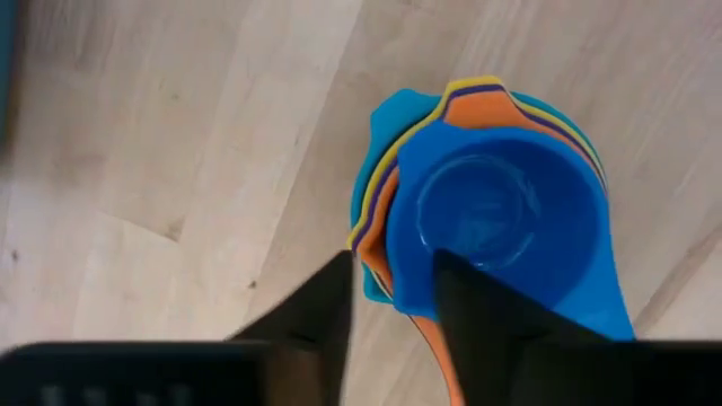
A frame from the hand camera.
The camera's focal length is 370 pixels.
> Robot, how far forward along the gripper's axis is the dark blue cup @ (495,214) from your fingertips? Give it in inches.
approximately 0.8 in
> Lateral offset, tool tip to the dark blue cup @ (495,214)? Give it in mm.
right: 35 mm
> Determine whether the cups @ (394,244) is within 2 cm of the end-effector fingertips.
yep
